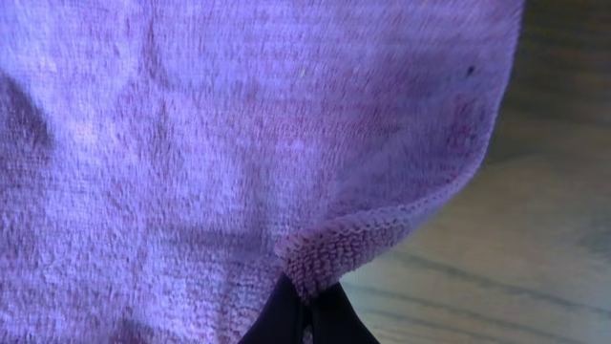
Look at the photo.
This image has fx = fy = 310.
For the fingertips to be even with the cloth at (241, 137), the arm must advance 66 millimeters.
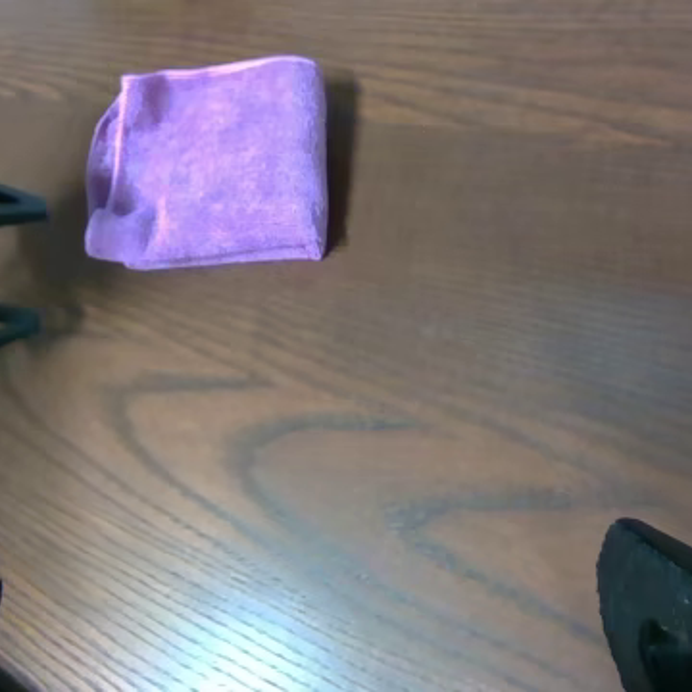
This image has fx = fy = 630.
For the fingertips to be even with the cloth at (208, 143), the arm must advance 325 millimeters.
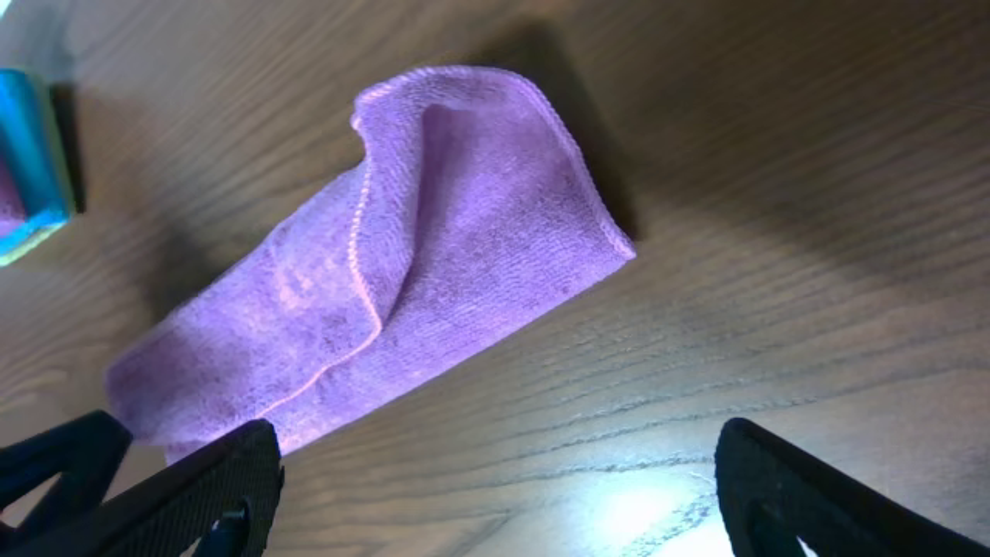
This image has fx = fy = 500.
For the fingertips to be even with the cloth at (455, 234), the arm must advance 123 millimeters.
